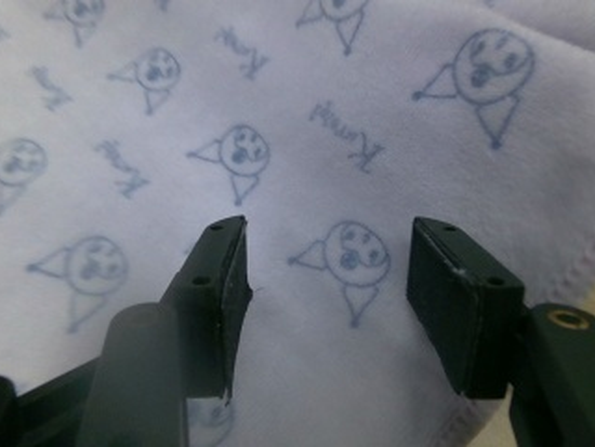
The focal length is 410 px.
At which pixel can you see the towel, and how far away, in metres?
(131,121), 0.167 metres

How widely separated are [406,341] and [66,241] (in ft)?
0.389

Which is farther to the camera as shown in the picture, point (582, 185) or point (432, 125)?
point (432, 125)

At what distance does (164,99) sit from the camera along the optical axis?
0.553 feet

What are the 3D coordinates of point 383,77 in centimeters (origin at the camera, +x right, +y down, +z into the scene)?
(2.8, -4.7, 12.9)

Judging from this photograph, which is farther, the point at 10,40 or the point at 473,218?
the point at 10,40

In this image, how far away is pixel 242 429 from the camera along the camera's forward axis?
9.6 centimetres

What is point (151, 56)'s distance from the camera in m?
0.174

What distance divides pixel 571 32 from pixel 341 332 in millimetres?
115

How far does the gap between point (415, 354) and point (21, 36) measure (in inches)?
8.35

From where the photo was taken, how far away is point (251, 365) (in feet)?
0.345

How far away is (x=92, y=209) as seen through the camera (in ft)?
0.491

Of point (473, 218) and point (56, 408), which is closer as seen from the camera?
point (56, 408)

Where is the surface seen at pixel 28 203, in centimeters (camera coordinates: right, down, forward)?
(-10.2, -0.7, 15.2)

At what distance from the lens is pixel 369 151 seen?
0.420 feet

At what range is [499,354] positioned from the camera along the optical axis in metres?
0.073

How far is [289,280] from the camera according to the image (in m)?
0.122

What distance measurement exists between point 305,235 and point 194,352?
0.201 feet
